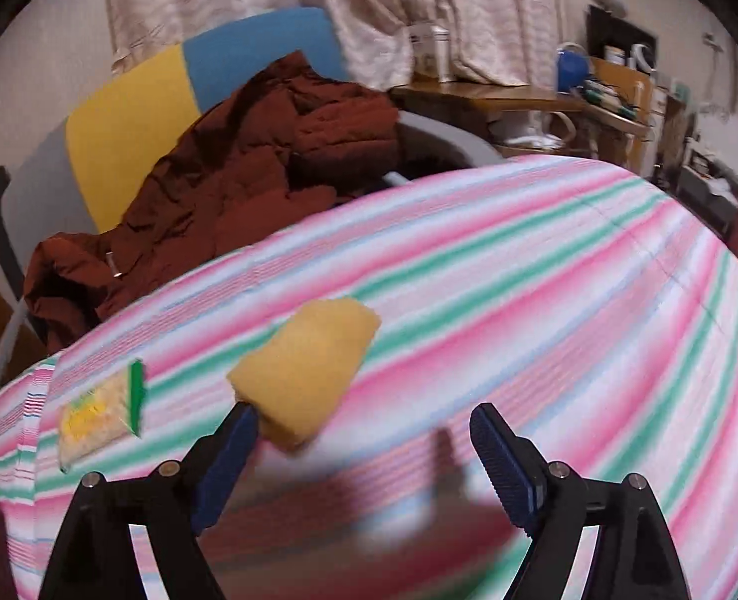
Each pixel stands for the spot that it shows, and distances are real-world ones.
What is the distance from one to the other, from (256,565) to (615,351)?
0.24 meters

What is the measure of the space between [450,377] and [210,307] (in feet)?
0.61

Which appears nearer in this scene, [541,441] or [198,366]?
[541,441]

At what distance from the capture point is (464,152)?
1.381 feet

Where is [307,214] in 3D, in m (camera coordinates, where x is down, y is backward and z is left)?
(-0.154, -0.527, 0.109)

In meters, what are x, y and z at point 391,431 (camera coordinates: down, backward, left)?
(0.065, -0.142, -0.012)

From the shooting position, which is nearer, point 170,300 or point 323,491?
point 323,491

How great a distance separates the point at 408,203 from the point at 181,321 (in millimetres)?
228

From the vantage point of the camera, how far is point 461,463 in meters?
0.12

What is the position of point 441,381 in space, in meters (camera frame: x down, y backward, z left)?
(0.043, -0.157, -0.039)

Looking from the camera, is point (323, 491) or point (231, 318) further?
point (231, 318)

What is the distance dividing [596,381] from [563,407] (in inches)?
1.17

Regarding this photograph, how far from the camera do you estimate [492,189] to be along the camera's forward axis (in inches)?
11.28

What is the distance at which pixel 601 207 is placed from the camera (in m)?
0.26

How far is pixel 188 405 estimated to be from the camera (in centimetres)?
16.4

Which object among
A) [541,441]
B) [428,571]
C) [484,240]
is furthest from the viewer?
[484,240]

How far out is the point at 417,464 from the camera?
12.8cm

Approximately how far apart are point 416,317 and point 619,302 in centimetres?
15.6

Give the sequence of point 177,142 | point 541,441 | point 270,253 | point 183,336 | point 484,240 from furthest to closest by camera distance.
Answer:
point 177,142
point 270,253
point 484,240
point 183,336
point 541,441

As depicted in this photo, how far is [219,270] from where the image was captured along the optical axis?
255 mm

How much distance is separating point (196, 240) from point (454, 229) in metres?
0.54

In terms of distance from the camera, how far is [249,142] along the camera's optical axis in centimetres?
59.0

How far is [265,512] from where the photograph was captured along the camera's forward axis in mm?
118
